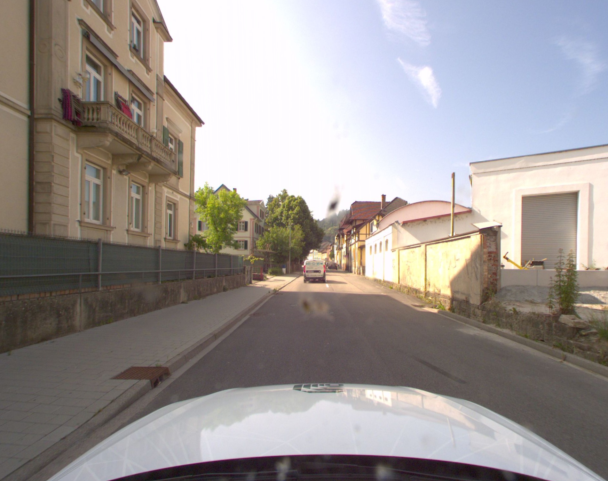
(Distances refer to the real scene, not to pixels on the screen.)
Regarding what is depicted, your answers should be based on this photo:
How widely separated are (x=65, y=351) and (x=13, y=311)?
3.32ft

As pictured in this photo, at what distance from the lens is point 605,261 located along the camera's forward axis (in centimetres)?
1410

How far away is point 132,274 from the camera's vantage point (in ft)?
27.0

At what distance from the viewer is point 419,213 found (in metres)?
30.6

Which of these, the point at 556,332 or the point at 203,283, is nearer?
the point at 556,332

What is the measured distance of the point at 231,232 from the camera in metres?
44.5

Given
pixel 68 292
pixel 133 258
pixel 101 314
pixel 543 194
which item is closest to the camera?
pixel 68 292

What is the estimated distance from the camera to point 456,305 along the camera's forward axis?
32.3ft

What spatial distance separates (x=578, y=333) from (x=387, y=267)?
15.6m

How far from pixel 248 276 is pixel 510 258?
50.0 feet

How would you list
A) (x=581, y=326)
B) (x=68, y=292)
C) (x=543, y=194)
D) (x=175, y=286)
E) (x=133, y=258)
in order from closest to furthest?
1. (x=581, y=326)
2. (x=68, y=292)
3. (x=133, y=258)
4. (x=175, y=286)
5. (x=543, y=194)

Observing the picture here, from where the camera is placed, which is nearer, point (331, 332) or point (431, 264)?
point (331, 332)

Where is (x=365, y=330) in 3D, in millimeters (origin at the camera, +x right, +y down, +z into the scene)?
(1455, 2086, 7117)

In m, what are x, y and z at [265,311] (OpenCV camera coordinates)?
(-1.25, 2.31, 10.11)

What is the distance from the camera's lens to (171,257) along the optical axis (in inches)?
406

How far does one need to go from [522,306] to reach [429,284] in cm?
542

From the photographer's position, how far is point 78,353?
476 cm

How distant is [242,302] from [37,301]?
6681mm

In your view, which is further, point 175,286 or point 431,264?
point 431,264

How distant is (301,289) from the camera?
1829 centimetres

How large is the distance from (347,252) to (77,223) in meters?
55.8

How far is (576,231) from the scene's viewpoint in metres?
15.2

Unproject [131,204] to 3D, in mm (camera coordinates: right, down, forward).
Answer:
(-7123, -1418, 13259)
